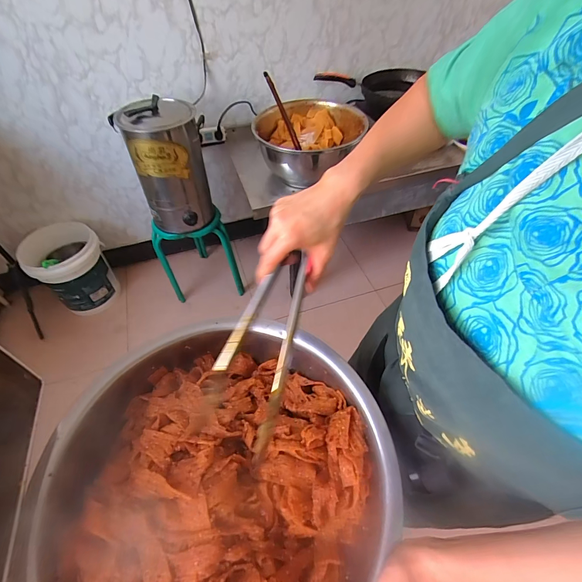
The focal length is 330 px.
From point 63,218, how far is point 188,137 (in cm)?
81.7

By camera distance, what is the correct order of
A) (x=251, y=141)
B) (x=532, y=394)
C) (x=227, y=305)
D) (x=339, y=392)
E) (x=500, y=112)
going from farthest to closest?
1. (x=227, y=305)
2. (x=251, y=141)
3. (x=339, y=392)
4. (x=500, y=112)
5. (x=532, y=394)

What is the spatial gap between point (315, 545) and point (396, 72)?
1544 mm

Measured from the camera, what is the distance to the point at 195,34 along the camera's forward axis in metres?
1.099

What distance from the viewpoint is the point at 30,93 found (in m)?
1.090

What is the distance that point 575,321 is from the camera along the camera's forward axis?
0.539 ft

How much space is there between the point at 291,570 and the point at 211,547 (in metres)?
0.105

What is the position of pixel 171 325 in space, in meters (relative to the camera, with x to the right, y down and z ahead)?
(-0.577, 0.166, 1.580)

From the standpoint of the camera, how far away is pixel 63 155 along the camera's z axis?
50.64 inches

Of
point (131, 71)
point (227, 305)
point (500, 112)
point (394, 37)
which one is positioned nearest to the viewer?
point (500, 112)

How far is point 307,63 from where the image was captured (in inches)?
48.92

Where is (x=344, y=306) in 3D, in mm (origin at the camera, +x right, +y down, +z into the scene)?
(262, 77, 1614)

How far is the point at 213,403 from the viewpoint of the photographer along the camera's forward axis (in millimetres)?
459

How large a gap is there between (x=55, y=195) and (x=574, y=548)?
1.780 metres

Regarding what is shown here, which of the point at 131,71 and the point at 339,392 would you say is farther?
the point at 131,71

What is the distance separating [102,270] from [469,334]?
161.5 centimetres

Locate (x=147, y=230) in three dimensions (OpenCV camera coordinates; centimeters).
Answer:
(-73.0, -30.9, 166.3)

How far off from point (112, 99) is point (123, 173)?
31.2 centimetres

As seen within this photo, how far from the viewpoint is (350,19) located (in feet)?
3.768

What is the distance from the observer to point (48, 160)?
1.284 metres

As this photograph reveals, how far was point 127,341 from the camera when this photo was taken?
148.8 centimetres

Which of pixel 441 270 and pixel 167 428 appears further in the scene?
pixel 167 428

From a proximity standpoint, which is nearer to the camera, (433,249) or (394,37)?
(433,249)
